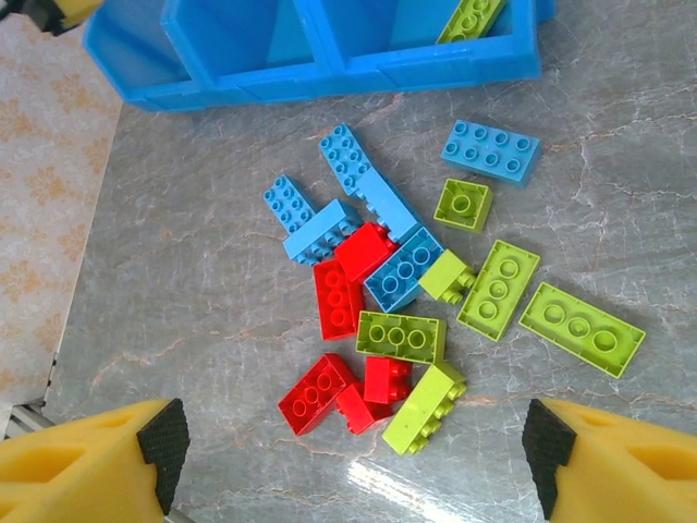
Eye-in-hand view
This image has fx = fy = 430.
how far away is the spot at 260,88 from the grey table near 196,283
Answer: 0.215m
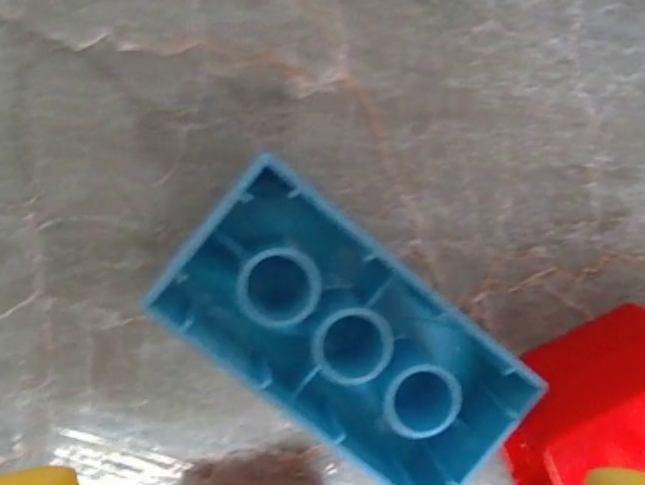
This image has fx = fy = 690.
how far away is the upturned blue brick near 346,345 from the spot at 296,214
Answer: 0.024m
